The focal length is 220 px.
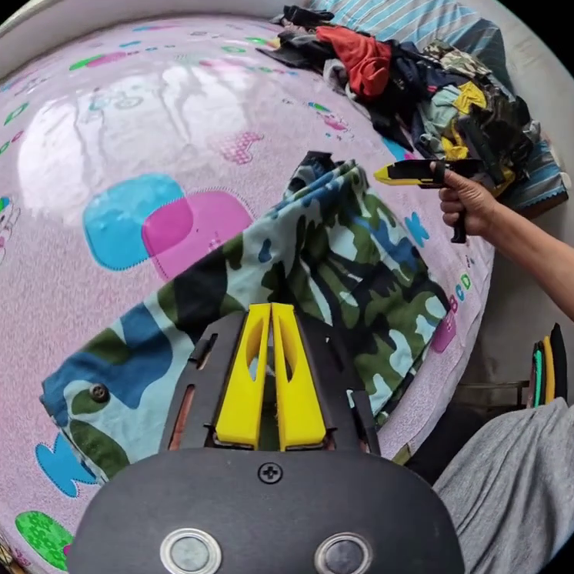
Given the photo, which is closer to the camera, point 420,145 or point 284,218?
point 284,218

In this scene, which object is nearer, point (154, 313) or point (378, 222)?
point (154, 313)

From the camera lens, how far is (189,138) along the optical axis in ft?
0.986

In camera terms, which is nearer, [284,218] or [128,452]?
[128,452]

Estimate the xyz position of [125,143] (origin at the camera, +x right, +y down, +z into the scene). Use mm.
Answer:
(-262, -253, 254)

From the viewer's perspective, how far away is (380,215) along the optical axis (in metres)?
0.360

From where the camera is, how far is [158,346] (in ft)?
0.567

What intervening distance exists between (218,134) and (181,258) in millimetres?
256

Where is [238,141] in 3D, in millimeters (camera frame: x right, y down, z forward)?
(-80, -264, 334)

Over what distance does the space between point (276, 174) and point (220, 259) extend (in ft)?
0.723

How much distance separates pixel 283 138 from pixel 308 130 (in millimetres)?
94

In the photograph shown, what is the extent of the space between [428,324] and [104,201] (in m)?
0.535

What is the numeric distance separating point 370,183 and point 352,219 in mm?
200

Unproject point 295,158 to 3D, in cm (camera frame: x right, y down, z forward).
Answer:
(1.9, -24.1, 37.1)

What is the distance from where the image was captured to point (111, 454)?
113mm

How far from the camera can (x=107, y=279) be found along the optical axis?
0.655 feet

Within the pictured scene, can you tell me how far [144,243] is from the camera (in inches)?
9.03

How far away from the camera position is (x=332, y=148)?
43.2 cm

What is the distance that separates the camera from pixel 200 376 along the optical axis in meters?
0.073

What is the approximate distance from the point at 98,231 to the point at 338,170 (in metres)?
0.353

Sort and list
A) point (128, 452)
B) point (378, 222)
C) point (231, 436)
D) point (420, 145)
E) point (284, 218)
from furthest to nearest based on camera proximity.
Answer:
point (420, 145) → point (378, 222) → point (284, 218) → point (128, 452) → point (231, 436)

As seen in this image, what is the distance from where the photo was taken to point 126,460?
0.118 metres

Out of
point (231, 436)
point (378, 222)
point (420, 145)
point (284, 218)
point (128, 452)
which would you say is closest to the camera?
point (231, 436)
